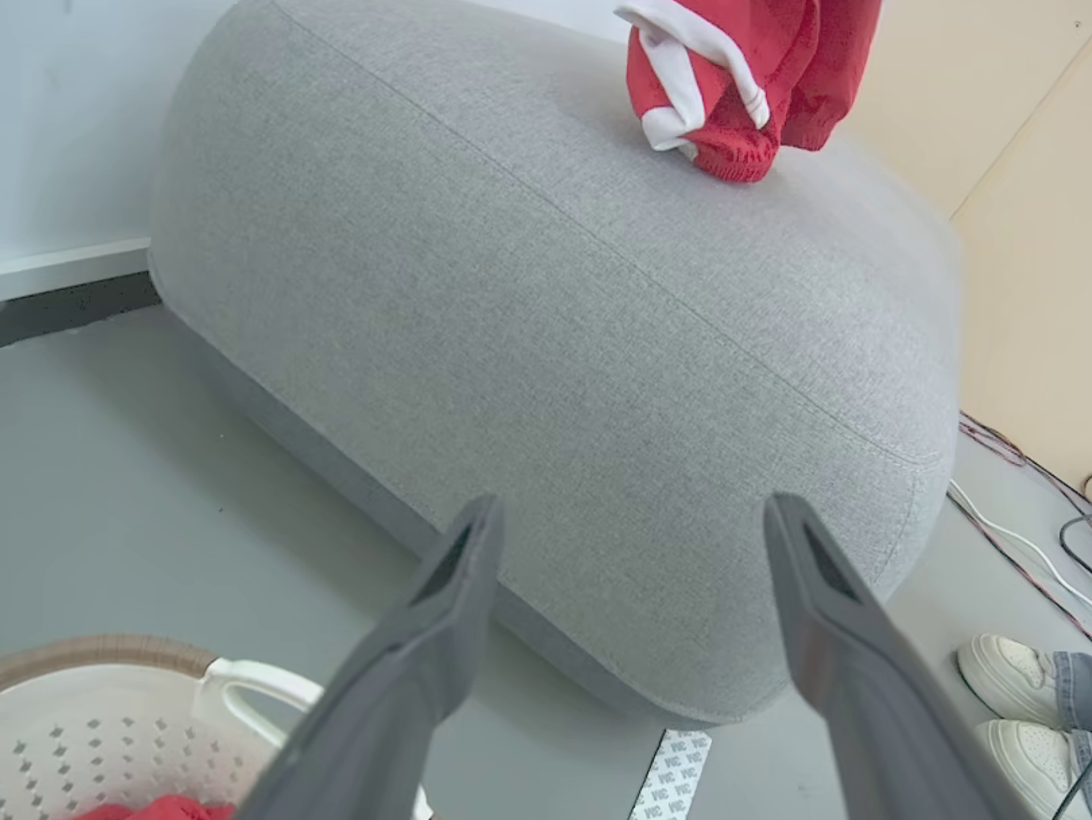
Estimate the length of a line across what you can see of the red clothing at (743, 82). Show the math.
Real size ≈ 14.2 cm
Endpoints: (627, 82), (859, 82)
Apparent size = 859 - 627 = 232 px
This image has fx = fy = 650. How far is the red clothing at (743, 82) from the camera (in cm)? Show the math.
Depth = focal length * real size / apparent size = 650 * 14.2 / 232 = 39.8 cm
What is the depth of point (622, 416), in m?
0.354
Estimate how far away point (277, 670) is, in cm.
27.3
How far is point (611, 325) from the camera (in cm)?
34.9
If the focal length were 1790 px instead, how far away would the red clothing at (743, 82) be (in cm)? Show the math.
Depth = focal length * real size / apparent size = 1790 * 14.2 / 232 = 109.6 cm
